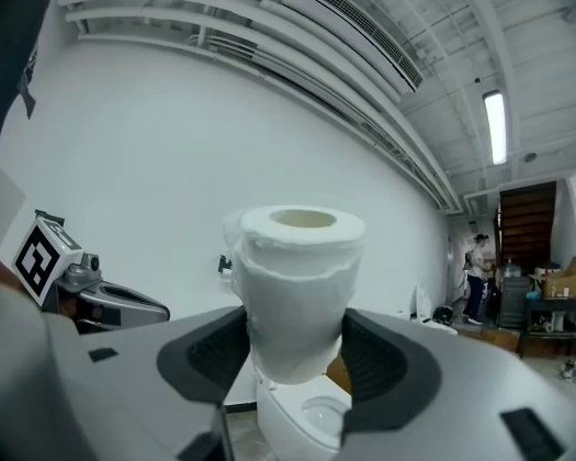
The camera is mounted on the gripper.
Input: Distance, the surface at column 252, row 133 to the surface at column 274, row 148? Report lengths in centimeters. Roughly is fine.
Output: 19 cm
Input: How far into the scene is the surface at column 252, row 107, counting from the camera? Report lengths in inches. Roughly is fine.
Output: 43 in
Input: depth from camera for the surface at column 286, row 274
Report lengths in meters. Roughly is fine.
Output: 0.07 m
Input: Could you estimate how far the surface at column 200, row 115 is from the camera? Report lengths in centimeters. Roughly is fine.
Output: 90 cm
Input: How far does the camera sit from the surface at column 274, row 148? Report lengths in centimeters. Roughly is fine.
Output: 114 cm
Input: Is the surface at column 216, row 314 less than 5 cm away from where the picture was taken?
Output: no
